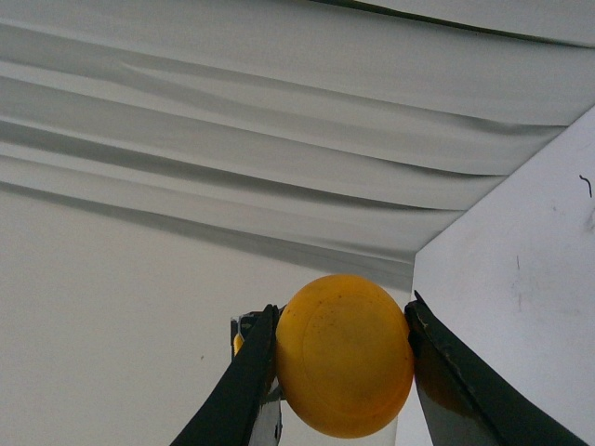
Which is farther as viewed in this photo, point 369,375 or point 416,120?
point 416,120

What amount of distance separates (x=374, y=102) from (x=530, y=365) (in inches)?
13.31

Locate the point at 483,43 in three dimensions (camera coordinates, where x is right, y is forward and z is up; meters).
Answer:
(0.165, 0.327, 0.165)

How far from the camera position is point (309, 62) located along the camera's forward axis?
359mm

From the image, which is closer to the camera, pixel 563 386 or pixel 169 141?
pixel 563 386

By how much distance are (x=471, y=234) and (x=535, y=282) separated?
187mm

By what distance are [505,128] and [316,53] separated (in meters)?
0.244

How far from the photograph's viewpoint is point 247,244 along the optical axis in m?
0.867

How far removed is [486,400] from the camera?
0.215ft

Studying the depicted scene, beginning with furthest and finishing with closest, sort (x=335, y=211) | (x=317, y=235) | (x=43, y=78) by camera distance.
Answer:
1. (x=317, y=235)
2. (x=335, y=211)
3. (x=43, y=78)

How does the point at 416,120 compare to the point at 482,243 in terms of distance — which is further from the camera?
the point at 482,243

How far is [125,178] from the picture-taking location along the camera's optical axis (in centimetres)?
67.0

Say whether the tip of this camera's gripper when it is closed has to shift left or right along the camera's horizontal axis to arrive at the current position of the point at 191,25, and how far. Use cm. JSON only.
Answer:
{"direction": "left", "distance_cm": 10.6}

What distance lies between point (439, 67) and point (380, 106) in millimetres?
78

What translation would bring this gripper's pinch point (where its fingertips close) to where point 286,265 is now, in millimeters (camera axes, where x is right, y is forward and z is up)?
(-35, 762, -65)

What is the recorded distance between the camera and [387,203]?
0.636 metres

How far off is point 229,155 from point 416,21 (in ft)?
1.036

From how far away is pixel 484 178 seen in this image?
537 millimetres

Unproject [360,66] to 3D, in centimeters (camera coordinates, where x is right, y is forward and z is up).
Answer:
(6.0, 35.8, 15.7)

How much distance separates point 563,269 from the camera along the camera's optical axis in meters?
0.386

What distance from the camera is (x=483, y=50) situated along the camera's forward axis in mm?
332

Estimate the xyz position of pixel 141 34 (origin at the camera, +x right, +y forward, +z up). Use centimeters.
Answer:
(-14.7, 34.4, 18.1)

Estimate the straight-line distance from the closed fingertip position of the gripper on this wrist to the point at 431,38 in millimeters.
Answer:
319

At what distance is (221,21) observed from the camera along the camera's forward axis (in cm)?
33.1

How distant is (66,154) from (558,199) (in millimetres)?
723

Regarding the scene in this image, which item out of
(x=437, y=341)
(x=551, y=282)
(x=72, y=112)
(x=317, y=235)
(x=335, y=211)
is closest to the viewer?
(x=437, y=341)

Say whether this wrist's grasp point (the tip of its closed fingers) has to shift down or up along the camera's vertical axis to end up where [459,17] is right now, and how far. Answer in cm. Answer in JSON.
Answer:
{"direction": "up", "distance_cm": 19.3}
